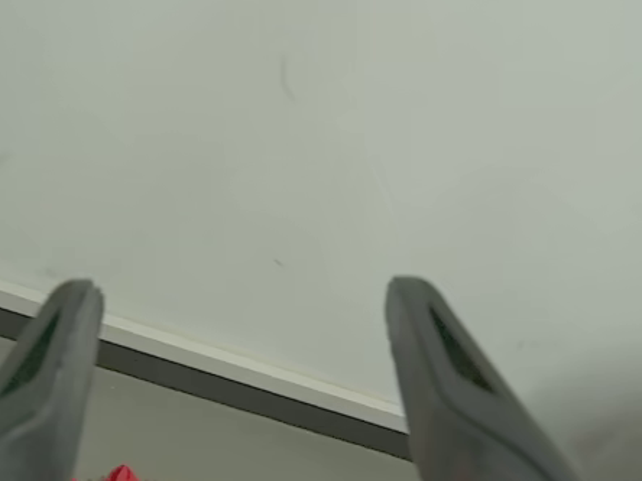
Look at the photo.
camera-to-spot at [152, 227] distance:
66 cm
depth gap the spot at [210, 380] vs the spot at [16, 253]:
11 cm
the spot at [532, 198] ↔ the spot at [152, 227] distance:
35 cm
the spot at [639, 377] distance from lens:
82 cm
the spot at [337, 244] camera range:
69 cm
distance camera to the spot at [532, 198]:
67 cm
